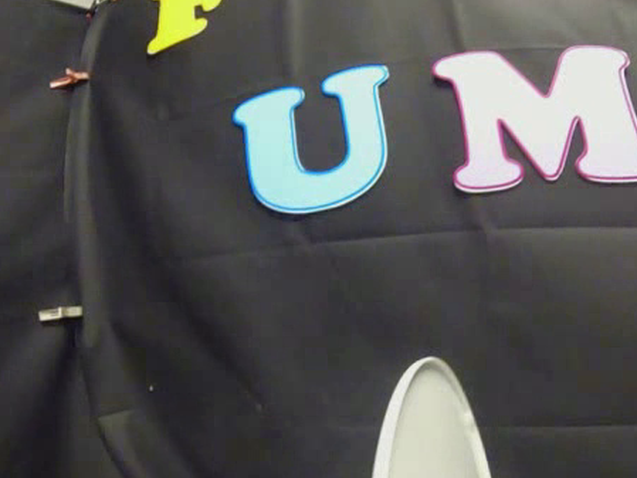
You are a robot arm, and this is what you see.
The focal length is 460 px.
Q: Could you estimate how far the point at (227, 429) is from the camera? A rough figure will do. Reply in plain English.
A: Roughly 86 cm from the viewpoint.
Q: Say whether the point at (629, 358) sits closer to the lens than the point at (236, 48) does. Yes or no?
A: Yes.
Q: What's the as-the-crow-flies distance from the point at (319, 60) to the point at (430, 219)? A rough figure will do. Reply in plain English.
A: Around 44 cm.
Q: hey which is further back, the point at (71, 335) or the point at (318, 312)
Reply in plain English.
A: The point at (71, 335), by depth.
